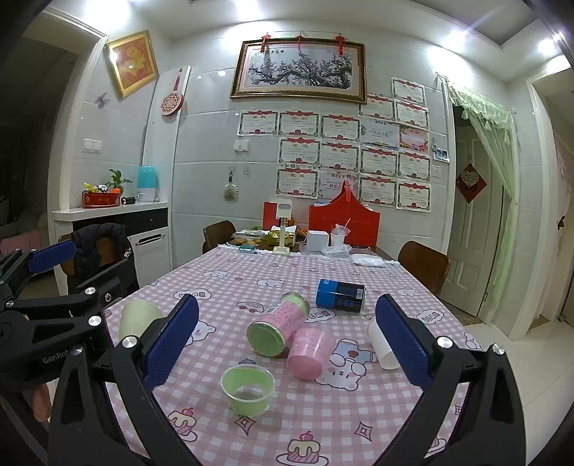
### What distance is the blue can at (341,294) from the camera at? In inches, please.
18.7

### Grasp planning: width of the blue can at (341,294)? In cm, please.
6.7

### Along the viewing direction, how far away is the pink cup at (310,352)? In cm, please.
26.9

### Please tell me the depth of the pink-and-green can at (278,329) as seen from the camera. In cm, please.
31.1

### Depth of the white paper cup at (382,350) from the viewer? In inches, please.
11.5

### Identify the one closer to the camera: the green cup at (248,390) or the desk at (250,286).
green cup

